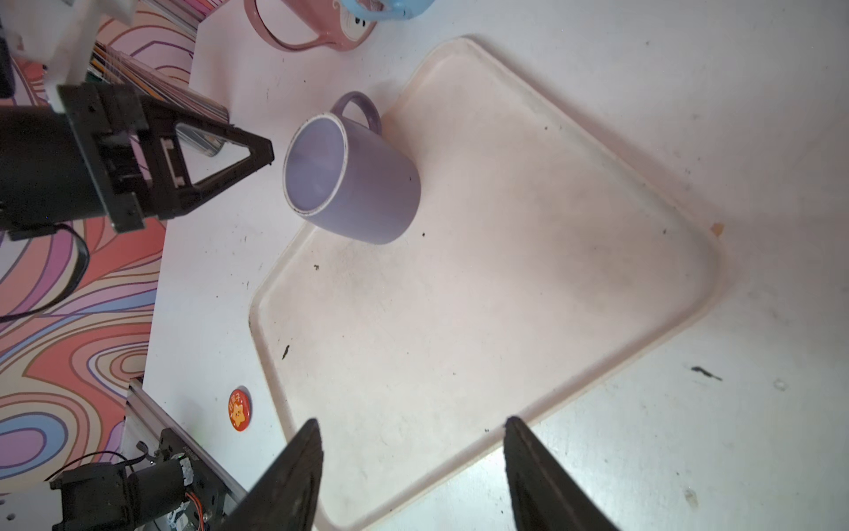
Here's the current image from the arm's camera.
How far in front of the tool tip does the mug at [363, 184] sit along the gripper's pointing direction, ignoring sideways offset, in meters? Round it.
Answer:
Estimated 0.15 m.
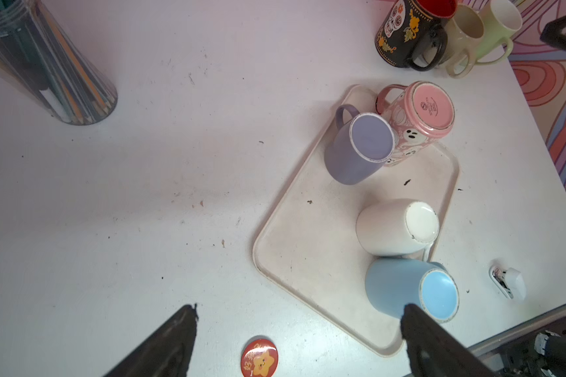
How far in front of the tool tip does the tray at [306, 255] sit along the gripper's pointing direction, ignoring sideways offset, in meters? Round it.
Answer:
Estimated 0.20 m.
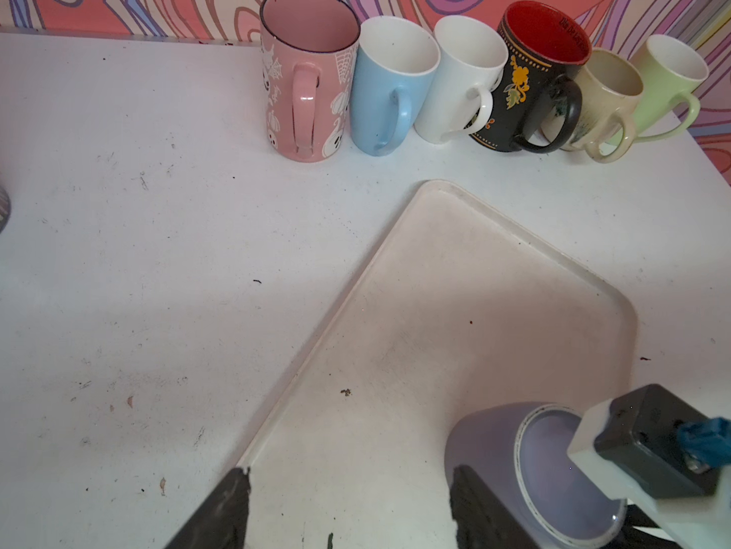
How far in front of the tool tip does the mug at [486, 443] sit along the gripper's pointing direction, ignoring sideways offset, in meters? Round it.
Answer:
Estimated 0.10 m.
